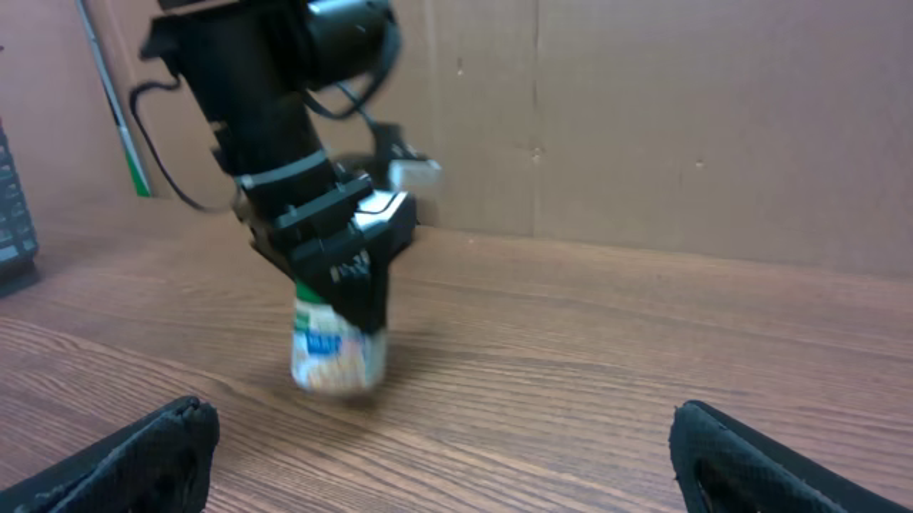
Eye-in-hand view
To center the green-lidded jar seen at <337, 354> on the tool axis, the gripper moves 7.8 cm left and 11.6 cm down.
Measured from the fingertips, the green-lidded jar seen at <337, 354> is 22.7 cm away.
